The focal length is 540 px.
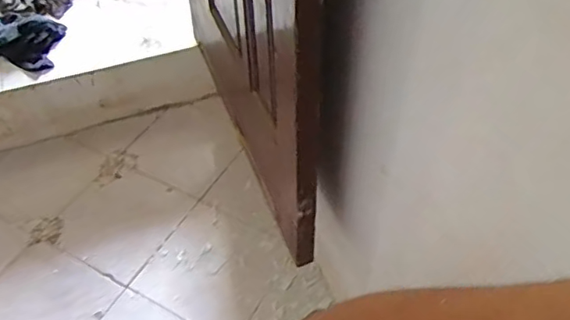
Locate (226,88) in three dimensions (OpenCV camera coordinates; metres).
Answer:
(-0.160, -0.196, 1.489)

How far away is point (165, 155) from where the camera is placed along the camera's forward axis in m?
1.654

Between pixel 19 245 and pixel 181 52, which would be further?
pixel 181 52

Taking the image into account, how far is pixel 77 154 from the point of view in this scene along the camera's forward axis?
161.0cm

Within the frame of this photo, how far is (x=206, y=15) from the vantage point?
1.434 metres

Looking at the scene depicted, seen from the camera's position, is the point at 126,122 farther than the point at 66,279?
Yes

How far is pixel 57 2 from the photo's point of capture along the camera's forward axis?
1761 mm

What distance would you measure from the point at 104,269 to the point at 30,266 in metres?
0.188

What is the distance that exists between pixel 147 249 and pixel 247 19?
73.1 centimetres

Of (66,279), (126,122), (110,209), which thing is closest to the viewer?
(66,279)

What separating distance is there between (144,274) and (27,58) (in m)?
0.721

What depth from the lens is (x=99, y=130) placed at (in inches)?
66.37

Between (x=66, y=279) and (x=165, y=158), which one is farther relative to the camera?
(x=165, y=158)

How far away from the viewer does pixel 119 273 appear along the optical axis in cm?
133.3

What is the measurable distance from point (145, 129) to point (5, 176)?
1.369 feet

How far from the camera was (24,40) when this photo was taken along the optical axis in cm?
160.7

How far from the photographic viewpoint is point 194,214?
146.2cm

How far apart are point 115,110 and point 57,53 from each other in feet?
0.747

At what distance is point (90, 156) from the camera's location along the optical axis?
1.593 metres

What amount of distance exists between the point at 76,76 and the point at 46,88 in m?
0.089

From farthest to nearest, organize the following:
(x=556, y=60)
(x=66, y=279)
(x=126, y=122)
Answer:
(x=126, y=122), (x=66, y=279), (x=556, y=60)

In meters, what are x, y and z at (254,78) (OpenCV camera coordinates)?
(-0.054, -0.145, 0.966)

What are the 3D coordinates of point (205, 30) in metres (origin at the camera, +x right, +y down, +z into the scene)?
(-0.218, -0.357, 1.495)
